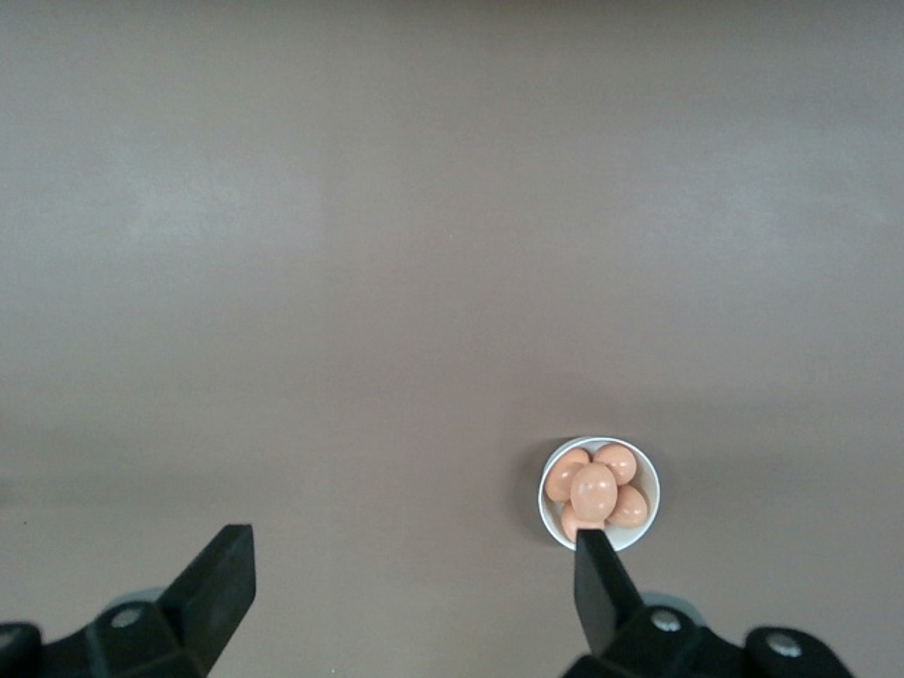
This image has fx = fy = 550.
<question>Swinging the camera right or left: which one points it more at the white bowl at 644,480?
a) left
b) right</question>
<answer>b</answer>
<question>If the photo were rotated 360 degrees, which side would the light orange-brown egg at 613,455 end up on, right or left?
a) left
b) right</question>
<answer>b</answer>
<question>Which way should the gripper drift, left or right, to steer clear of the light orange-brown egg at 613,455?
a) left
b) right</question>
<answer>a</answer>
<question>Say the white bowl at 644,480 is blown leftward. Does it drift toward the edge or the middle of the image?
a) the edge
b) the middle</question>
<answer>b</answer>
